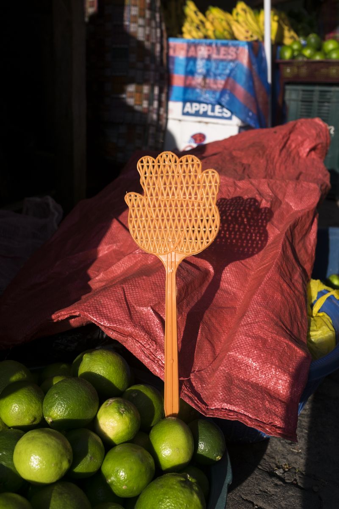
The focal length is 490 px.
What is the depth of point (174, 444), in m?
0.546
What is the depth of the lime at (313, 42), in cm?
197.0
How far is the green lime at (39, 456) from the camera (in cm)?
54.6
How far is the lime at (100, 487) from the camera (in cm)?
59.2
